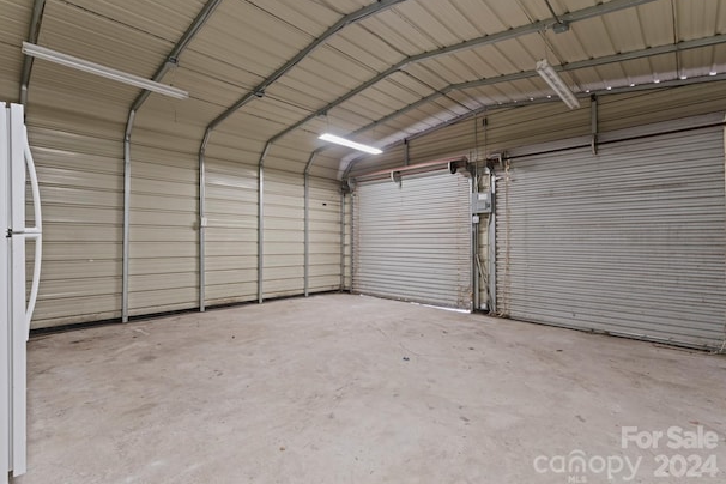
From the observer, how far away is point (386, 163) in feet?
27.2

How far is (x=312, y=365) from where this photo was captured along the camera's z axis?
368 centimetres

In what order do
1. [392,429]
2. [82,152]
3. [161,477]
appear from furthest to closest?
1. [82,152]
2. [392,429]
3. [161,477]

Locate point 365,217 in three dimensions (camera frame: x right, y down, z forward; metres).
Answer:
(0.08, -0.65, 8.77)

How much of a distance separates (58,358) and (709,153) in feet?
28.0

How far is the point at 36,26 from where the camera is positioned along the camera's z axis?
139 inches

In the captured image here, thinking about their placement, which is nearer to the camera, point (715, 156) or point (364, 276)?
point (715, 156)

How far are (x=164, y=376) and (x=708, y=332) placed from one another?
21.6ft

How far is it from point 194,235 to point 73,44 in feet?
11.3

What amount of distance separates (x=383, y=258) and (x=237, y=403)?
581 centimetres

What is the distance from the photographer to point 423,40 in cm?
428

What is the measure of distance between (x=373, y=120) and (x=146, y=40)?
12.8 ft

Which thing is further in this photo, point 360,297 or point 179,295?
point 360,297

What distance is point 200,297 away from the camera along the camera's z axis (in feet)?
21.4

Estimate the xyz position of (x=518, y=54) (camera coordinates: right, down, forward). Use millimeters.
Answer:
(2081, -2515, 4467)

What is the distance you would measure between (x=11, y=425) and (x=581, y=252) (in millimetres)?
6554

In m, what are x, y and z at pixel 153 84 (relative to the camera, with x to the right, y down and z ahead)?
(-2.57, -1.94, 4.08)

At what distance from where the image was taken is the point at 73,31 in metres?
3.66

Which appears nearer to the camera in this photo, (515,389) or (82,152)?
(515,389)

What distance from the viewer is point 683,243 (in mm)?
4566

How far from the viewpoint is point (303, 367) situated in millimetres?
3641

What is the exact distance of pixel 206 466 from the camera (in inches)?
80.4

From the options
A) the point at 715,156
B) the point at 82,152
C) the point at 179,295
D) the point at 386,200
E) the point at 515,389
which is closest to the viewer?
the point at 515,389
